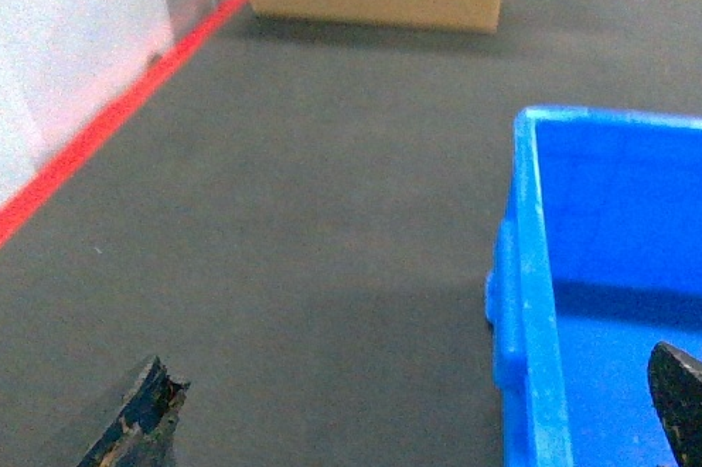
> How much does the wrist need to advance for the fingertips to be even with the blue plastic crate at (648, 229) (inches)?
12.2
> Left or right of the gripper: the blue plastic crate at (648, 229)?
right
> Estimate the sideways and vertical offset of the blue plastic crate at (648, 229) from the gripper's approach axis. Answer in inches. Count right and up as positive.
[8.7, -5.8]
